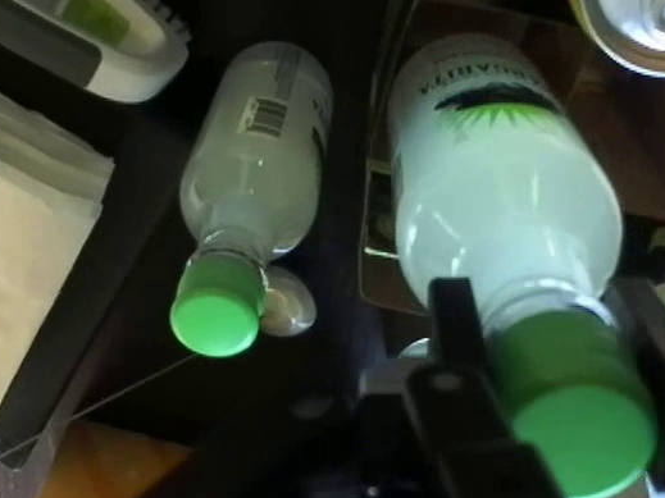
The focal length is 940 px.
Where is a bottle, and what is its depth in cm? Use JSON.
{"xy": [253, 169], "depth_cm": 31.7}
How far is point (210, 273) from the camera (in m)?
0.28
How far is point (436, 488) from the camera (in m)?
0.10
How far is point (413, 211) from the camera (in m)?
0.20
